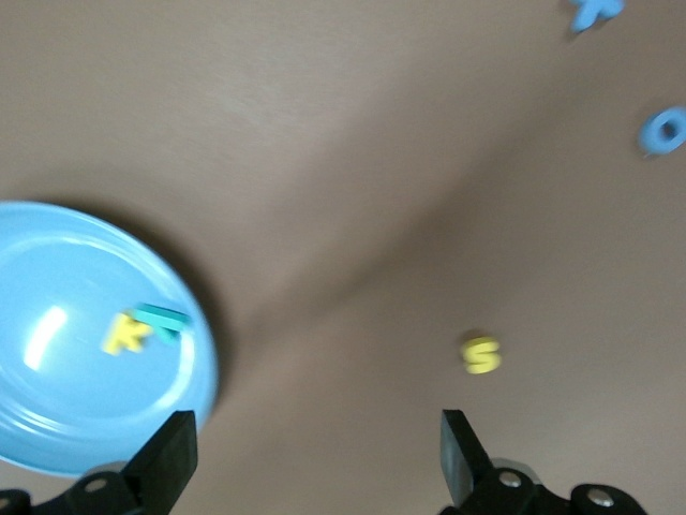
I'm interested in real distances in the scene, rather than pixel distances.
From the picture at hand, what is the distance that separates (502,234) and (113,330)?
0.268 metres

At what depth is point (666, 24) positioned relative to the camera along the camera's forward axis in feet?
0.769

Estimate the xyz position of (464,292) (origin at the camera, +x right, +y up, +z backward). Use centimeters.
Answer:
(8.0, -2.0, -28.1)

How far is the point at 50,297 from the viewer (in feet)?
0.894

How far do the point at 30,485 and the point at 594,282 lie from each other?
0.449 m

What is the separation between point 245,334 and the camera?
0.943 ft

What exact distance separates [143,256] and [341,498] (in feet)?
0.790

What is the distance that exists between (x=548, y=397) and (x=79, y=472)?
0.343 metres

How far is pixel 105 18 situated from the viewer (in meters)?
0.230

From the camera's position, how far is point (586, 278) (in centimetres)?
27.9

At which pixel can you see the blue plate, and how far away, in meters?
[64, 408], 0.297 meters

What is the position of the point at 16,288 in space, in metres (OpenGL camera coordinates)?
(-0.216, -0.017, -0.270)

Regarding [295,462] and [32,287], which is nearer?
[32,287]

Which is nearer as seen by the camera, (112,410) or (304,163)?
(304,163)

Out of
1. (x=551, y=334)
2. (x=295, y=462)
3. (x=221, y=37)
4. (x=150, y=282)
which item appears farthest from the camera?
(x=295, y=462)

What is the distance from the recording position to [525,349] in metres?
0.294

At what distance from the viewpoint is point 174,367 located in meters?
0.288

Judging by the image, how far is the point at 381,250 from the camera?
10.69 inches
